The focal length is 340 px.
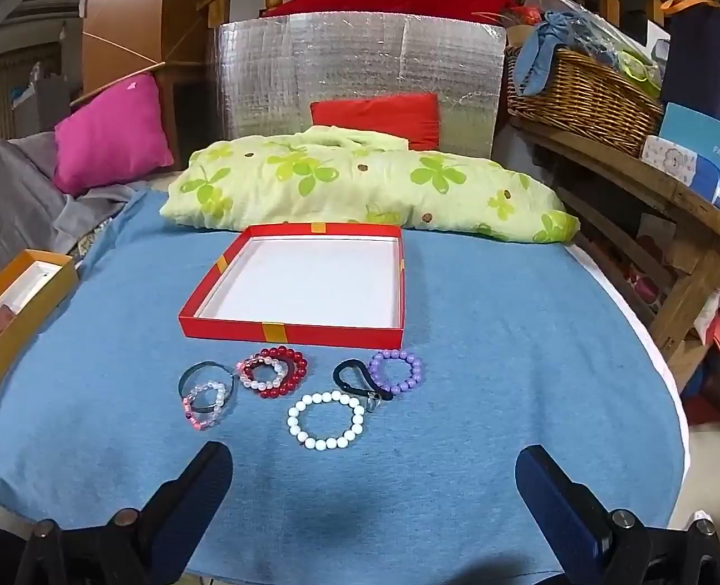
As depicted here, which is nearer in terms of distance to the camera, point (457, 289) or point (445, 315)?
point (445, 315)

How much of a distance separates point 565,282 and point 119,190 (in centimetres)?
107.6

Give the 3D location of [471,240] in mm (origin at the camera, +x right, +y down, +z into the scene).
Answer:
(203, -100, 606)

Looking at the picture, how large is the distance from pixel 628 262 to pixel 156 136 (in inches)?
54.37

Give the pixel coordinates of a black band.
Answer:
[189, 378]

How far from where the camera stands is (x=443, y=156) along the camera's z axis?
0.637 meters

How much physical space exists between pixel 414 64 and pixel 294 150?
2.022 feet

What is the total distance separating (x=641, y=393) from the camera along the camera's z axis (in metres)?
0.314

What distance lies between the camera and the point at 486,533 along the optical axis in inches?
8.24

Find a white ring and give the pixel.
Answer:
(326, 419)

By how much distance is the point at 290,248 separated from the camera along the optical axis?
0.551 meters

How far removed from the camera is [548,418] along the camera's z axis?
29.1cm

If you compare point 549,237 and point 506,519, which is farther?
point 549,237

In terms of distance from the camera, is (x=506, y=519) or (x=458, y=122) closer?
(x=506, y=519)

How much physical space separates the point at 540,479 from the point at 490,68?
1.197 meters

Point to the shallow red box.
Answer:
(305,295)

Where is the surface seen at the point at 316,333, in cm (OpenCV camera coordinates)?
(-4.7, 4.4, 36.2)

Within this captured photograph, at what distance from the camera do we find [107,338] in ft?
1.252

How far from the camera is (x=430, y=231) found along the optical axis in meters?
0.629

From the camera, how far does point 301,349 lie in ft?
1.197
